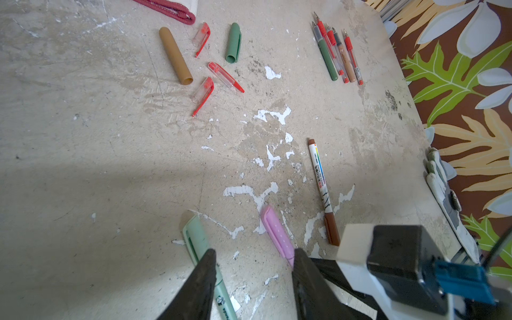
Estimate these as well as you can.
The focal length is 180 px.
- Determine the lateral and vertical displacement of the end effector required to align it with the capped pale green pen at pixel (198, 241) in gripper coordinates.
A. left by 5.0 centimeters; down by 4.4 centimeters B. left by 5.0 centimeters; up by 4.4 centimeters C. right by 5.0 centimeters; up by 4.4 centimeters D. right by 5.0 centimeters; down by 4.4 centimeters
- A
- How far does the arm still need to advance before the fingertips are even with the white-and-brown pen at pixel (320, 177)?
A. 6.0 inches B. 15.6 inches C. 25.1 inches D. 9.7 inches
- A
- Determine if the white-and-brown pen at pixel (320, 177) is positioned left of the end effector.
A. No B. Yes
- A
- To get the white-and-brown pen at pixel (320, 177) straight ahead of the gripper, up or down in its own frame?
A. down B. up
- A
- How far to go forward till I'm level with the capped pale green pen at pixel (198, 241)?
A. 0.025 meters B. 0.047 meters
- B
